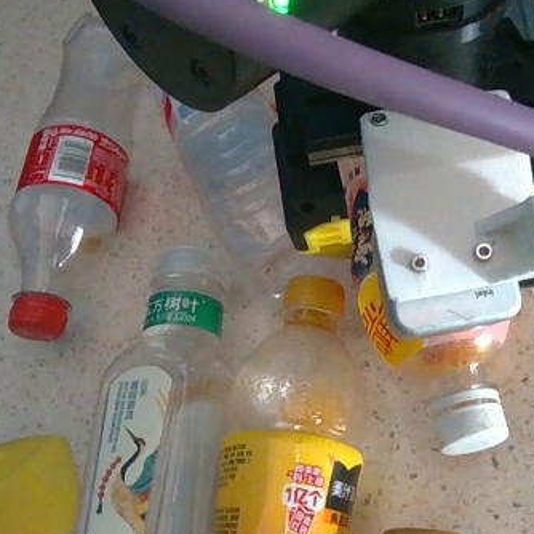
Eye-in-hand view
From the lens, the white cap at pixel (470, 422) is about 25.0 cm away.
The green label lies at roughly 31.0 cm from the camera.
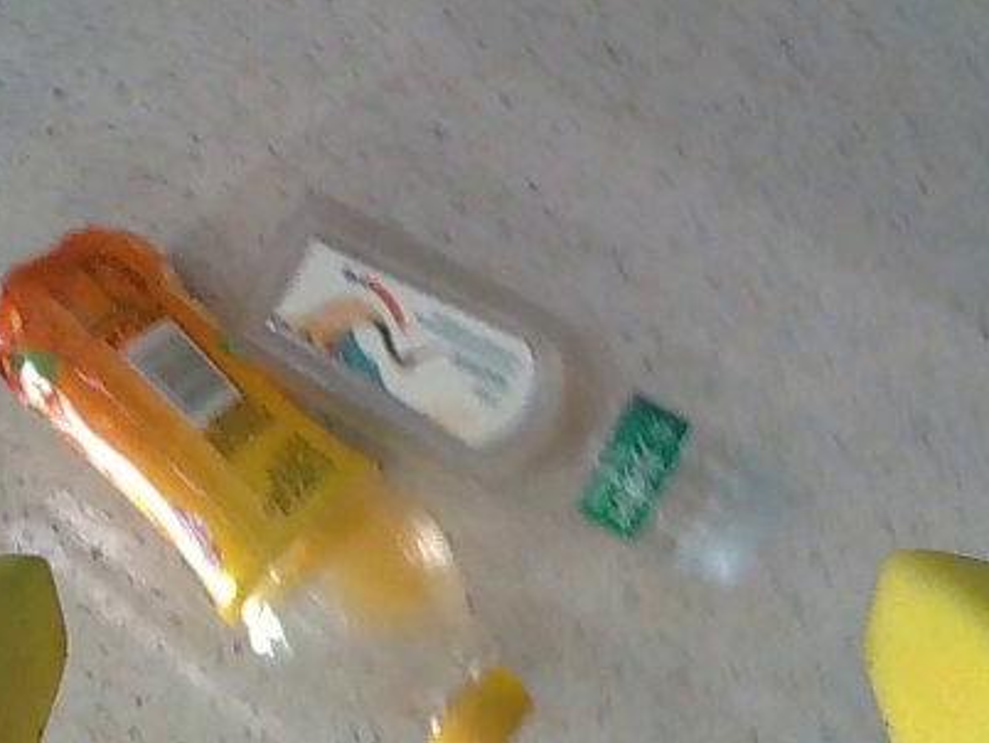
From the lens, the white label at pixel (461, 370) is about 26.8 cm away.
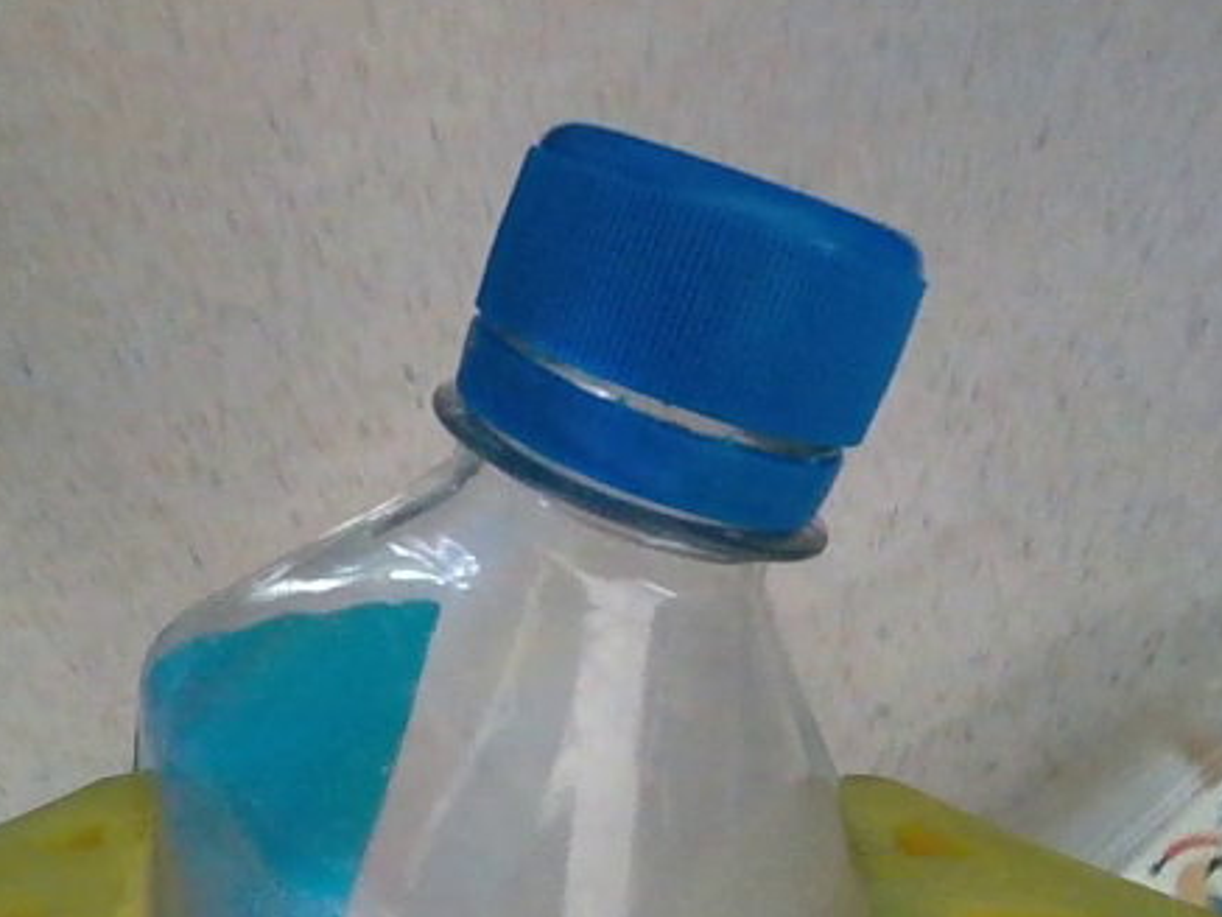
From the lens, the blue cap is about 7.9 cm away.
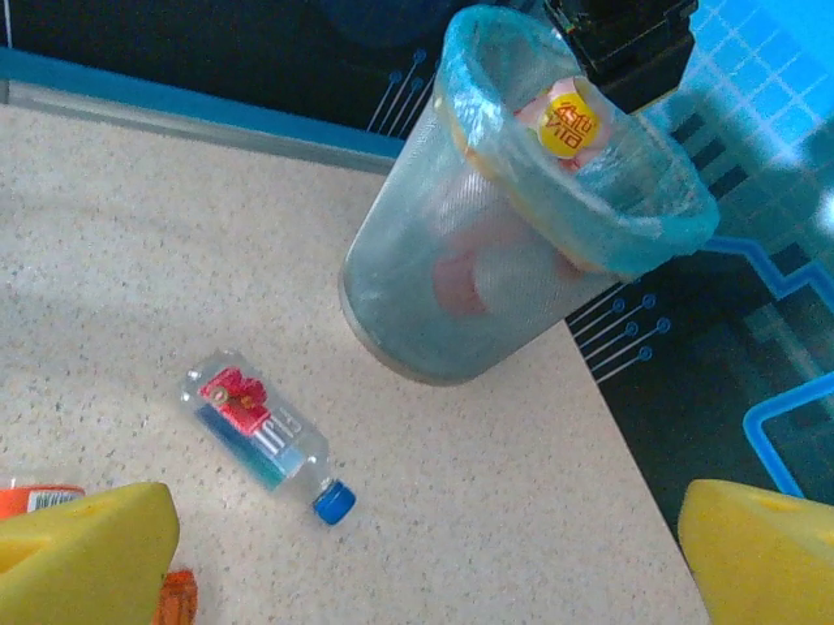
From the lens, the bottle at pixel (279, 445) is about 37.9 cm away.
